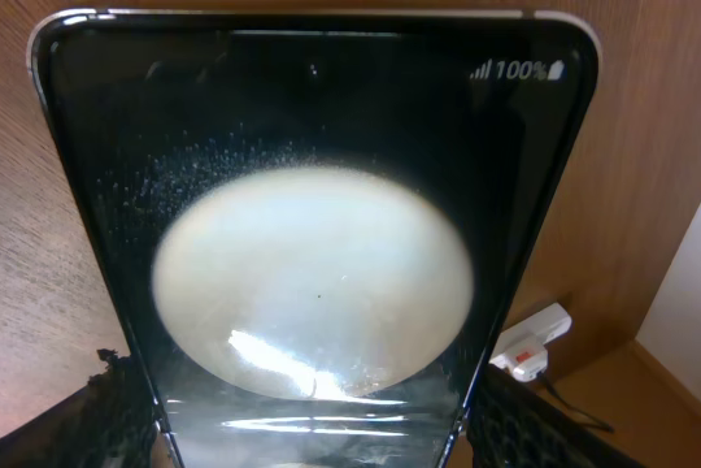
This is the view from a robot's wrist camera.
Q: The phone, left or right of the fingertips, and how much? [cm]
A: From here, 1.7cm to the right.
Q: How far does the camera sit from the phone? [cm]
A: Roughly 5.9cm from the viewpoint.
